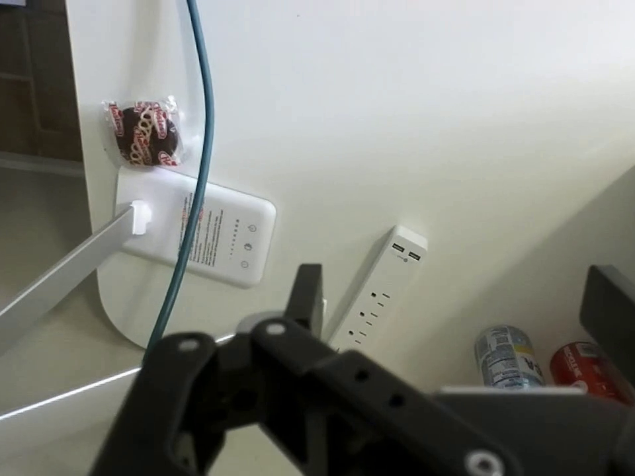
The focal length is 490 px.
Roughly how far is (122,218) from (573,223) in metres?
0.48

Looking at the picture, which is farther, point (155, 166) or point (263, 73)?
point (155, 166)

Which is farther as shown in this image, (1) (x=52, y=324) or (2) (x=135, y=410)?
(1) (x=52, y=324)

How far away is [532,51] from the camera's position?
438mm

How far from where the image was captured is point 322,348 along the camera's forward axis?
0.362ft

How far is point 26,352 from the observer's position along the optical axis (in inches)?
26.09

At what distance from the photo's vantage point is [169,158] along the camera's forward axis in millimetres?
540

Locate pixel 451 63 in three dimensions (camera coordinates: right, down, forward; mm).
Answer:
(129, -168, 458)

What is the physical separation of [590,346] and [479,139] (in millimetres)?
267

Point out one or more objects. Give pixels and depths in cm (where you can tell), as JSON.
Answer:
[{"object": "clear wrapper", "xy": [173, 109]}, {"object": "dark cake", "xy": [145, 136], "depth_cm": 52.2}]

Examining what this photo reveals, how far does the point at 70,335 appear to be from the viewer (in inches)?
27.45

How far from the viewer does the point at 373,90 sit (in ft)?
1.58

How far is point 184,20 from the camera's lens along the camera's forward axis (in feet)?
1.63

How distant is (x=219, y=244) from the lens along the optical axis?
573mm

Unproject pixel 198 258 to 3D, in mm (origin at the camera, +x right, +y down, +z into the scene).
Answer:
(-139, 25, 585)

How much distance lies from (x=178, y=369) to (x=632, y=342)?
11.6 cm

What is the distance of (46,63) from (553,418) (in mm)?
1528

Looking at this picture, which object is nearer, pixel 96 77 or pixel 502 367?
pixel 502 367
